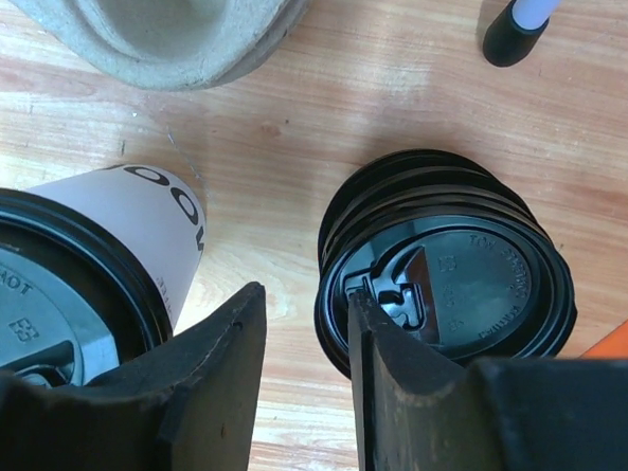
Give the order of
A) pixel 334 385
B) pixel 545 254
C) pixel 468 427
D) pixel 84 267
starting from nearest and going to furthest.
pixel 468 427
pixel 84 267
pixel 545 254
pixel 334 385

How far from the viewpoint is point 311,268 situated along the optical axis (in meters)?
0.240

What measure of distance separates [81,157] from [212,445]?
0.184m

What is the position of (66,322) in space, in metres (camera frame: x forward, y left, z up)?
(0.115, 0.063, -0.022)

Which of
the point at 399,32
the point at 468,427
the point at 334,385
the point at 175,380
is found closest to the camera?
the point at 468,427

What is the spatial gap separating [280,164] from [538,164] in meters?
0.125

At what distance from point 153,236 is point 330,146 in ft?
0.329

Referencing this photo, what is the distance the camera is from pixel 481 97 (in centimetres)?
20.7

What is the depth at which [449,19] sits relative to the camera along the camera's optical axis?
195 millimetres

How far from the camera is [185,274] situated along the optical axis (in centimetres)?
17.0

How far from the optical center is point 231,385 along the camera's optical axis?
9.7cm

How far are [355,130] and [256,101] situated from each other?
4.7 centimetres

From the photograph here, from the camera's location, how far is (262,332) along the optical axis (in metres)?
0.141

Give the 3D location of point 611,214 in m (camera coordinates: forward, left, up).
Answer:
(0.225, -0.150, 0.011)

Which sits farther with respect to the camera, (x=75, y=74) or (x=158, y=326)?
(x=75, y=74)

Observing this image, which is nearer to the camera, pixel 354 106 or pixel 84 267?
pixel 84 267

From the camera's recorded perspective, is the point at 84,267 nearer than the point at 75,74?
Yes

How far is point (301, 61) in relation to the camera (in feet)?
0.667

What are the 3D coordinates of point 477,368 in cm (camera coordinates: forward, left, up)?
(3.4, -1.2, -1.0)

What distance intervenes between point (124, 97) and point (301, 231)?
104 mm

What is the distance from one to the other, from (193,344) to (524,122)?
0.609 ft

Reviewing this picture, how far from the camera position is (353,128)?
0.213 metres

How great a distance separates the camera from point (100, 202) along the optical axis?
0.141m
